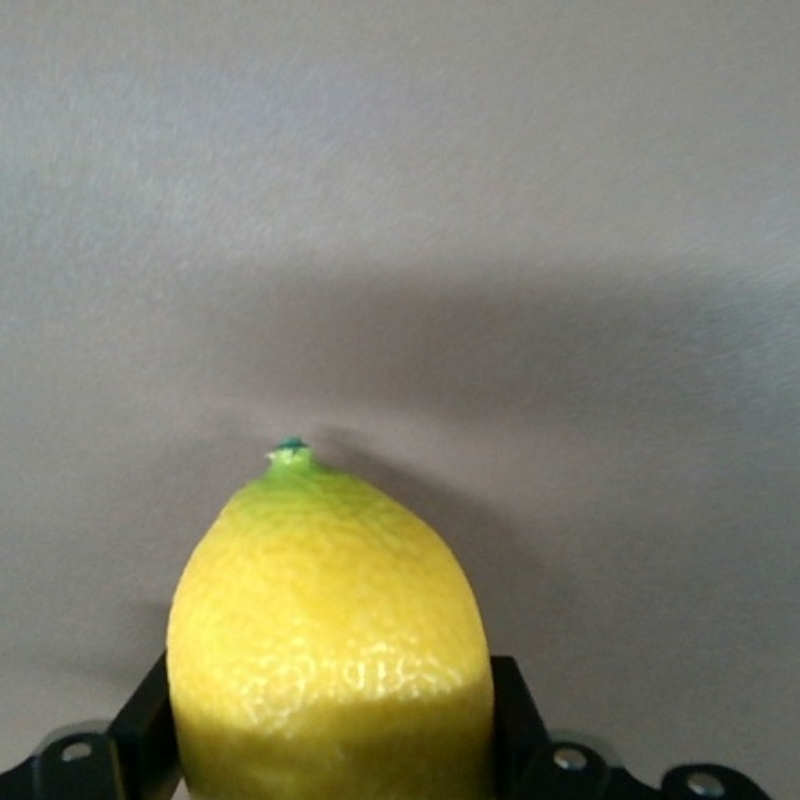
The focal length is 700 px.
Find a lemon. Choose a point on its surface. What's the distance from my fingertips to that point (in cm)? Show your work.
Where the fingertips would meet: pixel (340, 704), depth ≈ 16.4 cm
Lemon: pixel (328, 662), depth ≈ 11.5 cm
Forward = object depth − fingertip depth = 11.5 − 16.4 = -4.9 cm
Right of the fingertips ≈ 0.1 cm
Down from the fingertips ≈ -2.6 cm
Straight-line distance = √(forward² + right² + down²) = √((-4.9)² + 0.1² + (-2.6)²) = 5.5 cm
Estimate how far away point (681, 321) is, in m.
0.155
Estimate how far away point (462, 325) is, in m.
0.156
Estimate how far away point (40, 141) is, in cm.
14.9
